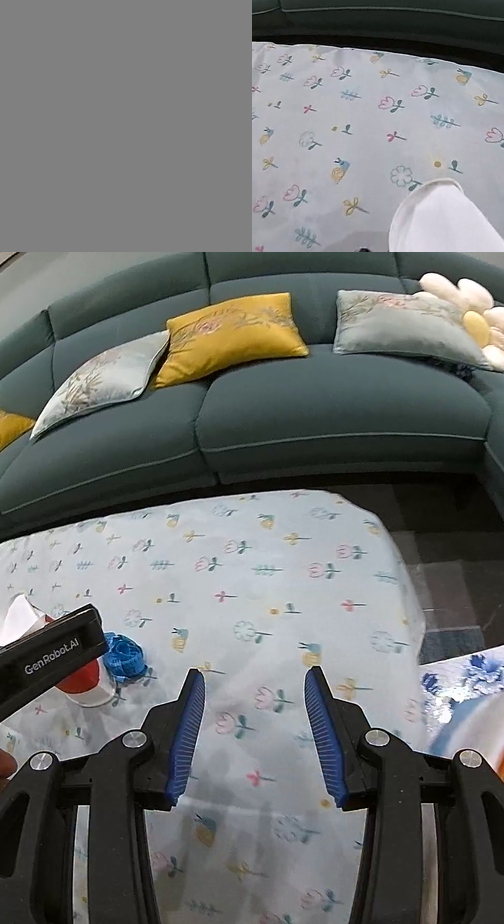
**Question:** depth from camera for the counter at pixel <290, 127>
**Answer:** Roughly 263 millimeters from the viewpoint.

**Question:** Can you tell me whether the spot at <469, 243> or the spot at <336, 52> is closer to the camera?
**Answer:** I'd say the spot at <469, 243>.

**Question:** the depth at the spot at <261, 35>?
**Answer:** Approximately 958 millimeters.

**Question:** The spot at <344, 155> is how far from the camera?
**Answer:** Maybe 227 millimeters.

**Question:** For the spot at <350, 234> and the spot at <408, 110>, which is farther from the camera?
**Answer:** The spot at <408, 110> is deeper.

